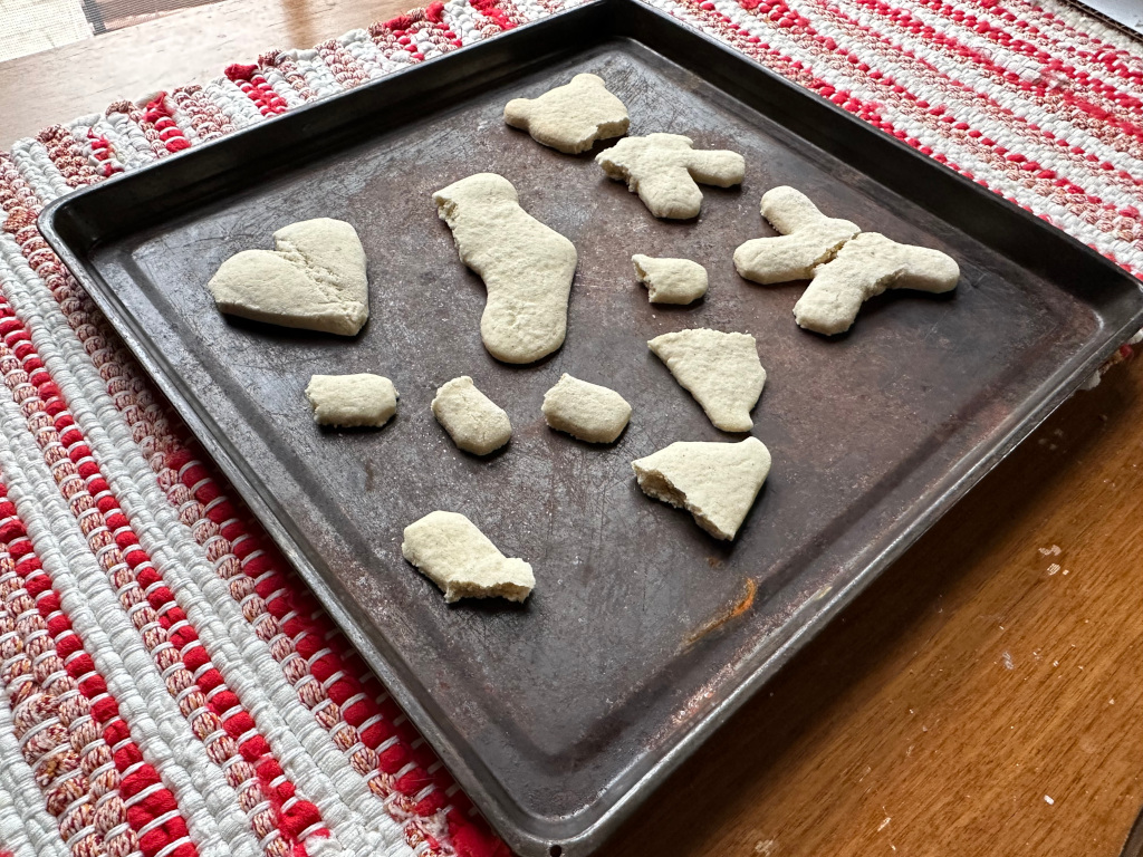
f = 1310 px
measured distance the small rectangular cookie seen at 351,400 to the heart-shaped cookie seen at 299,279 (m): 0.060
the heart-shaped cookie seen at 299,279 camera depth (m): 0.477
viewer distance to the small rectangular cookie seen at 351,400 (m): 0.446
point 210,331 range from camera (m): 0.472
camera-to-point 746,453 distance (m): 0.444
lens-to-point 1112,619 distance (m): 0.427
depth reading for point 7,412 (m): 0.453
3D dist point 7,412 to point 746,453 (m): 0.254
